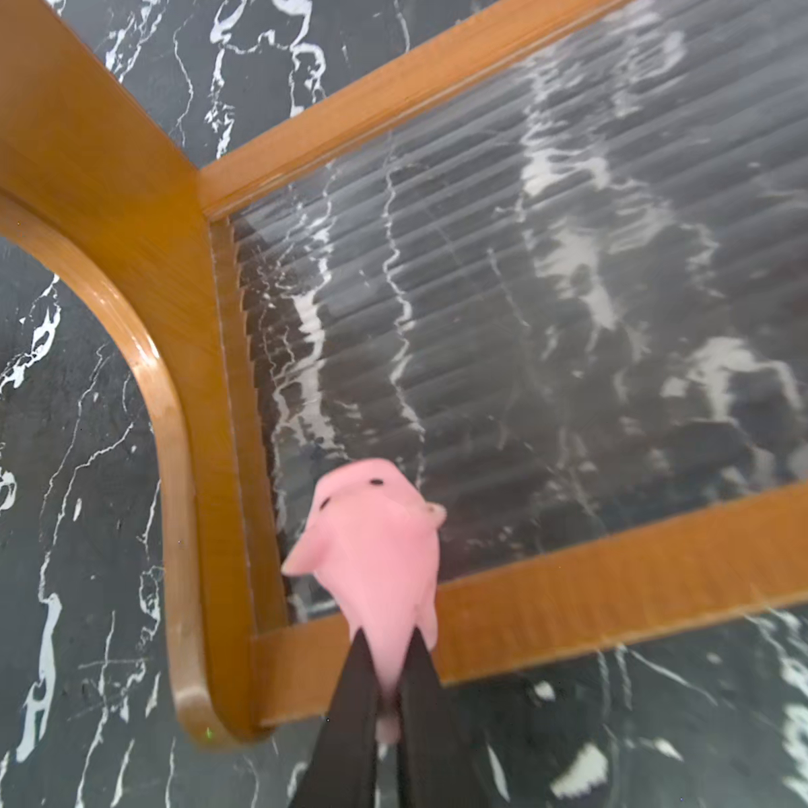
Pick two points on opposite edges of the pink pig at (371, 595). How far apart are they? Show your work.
Real span ≈ 3.2 cm
Edges: (285, 561), (436, 621)
Span in pixels = sqrt((436 - 285)^2 + (621 - 561)^2) = 162 px
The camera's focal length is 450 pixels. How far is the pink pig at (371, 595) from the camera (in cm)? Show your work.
Distance = focal length * real span / span in pixels = 450 * 3.2 / 162 = 8.9 cm
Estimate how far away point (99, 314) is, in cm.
12.7
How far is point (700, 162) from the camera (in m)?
0.14
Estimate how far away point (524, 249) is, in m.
0.15
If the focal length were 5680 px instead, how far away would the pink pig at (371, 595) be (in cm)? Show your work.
Distance = focal length * real span / span in pixels = 5680 * 3.2 / 162 = 112.2 cm
